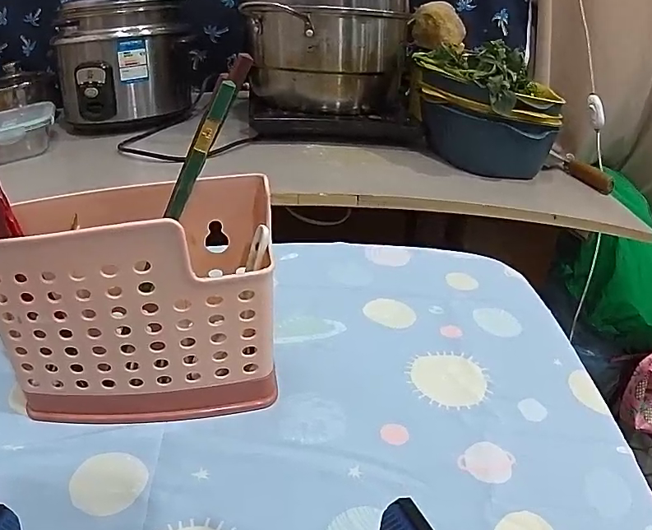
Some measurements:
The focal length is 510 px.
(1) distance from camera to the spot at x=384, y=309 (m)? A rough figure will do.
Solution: 0.45 meters
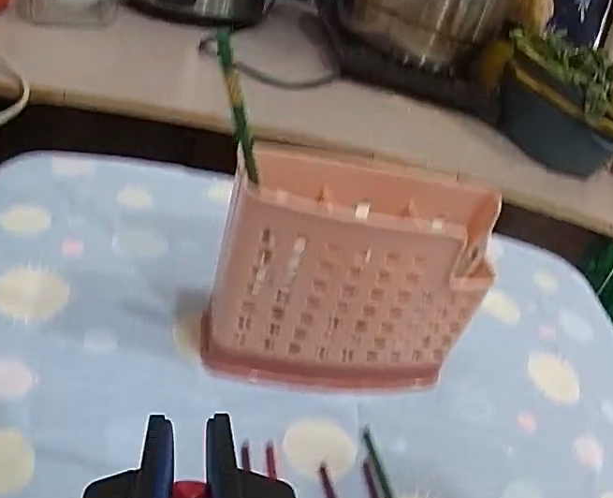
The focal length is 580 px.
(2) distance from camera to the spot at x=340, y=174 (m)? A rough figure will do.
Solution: 0.37 meters
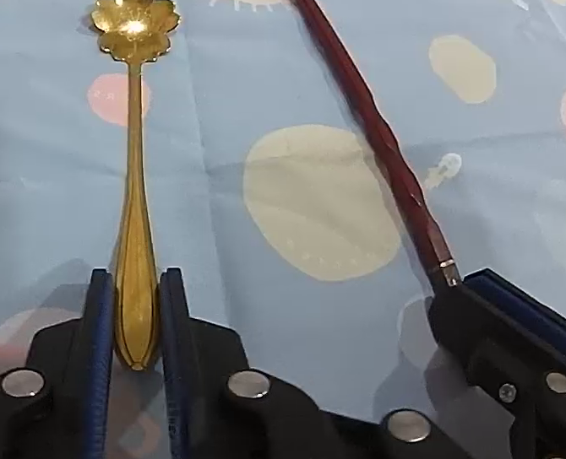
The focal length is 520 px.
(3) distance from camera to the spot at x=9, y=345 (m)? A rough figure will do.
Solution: 0.11 meters
